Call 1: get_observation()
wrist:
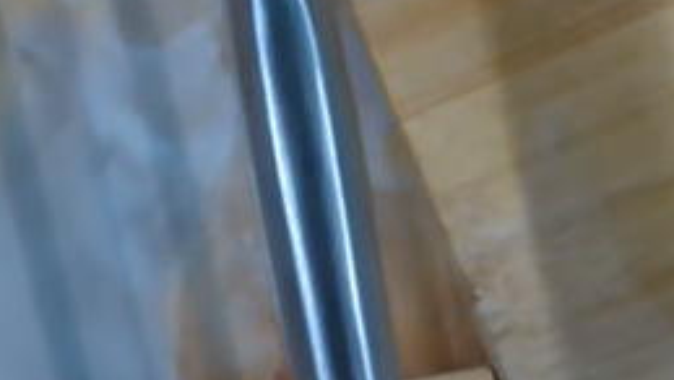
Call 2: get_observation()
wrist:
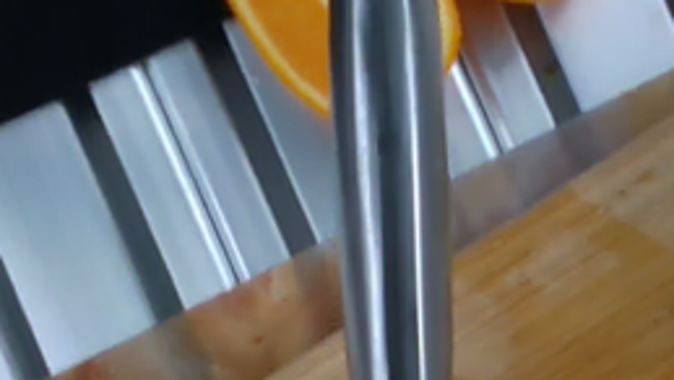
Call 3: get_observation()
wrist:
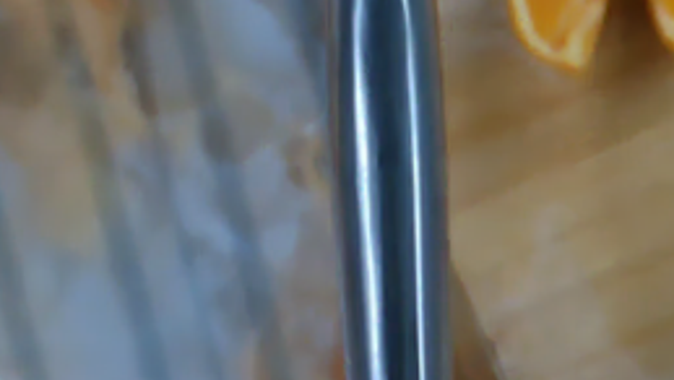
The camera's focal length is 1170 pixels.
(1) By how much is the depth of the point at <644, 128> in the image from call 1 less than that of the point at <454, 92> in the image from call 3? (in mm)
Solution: 99 mm
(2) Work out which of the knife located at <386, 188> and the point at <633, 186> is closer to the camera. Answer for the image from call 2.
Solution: The knife located at <386, 188>
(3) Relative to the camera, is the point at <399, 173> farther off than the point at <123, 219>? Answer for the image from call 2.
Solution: No
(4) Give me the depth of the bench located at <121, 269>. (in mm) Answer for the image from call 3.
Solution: 404 mm
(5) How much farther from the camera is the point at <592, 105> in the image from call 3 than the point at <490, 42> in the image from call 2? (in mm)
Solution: 55 mm
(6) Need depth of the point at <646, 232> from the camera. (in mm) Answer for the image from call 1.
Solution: 280 mm
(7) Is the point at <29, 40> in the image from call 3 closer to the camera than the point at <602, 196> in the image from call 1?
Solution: No
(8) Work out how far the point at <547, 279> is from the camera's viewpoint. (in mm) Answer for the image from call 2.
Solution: 295 mm
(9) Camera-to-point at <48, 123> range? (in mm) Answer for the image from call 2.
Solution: 330 mm
